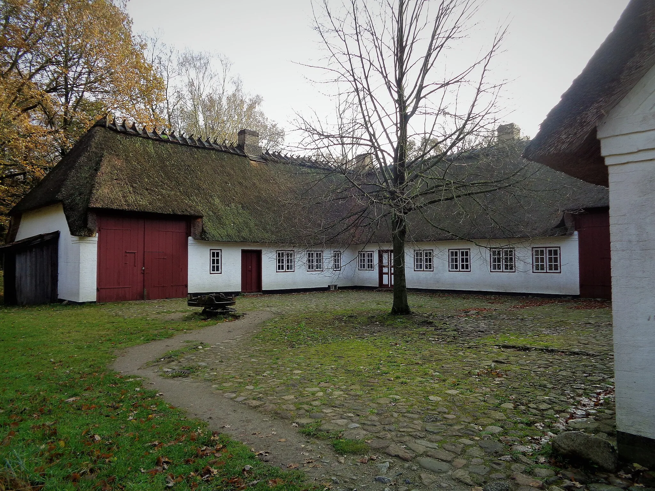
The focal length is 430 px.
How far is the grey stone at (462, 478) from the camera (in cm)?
334.4
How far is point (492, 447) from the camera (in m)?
3.86
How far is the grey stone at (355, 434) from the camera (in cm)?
417.2
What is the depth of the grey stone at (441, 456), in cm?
372.3
